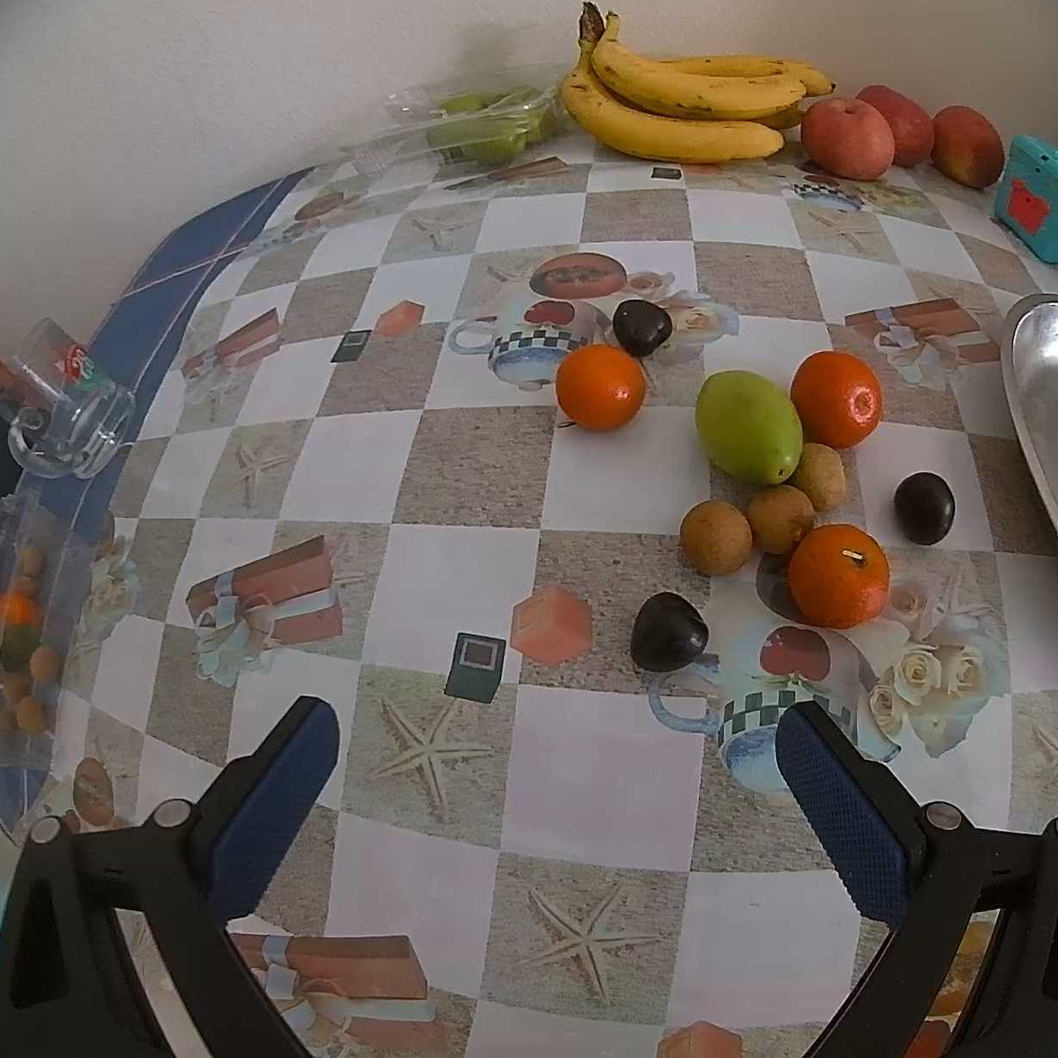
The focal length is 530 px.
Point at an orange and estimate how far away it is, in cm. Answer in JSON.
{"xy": [598, 389], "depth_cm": 19.7}
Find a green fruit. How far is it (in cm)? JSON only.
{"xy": [746, 420], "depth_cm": 17.3}
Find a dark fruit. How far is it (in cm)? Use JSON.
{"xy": [922, 501], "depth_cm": 16.3}
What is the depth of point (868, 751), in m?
0.152
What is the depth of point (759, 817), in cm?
15.1
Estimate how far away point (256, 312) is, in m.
0.308
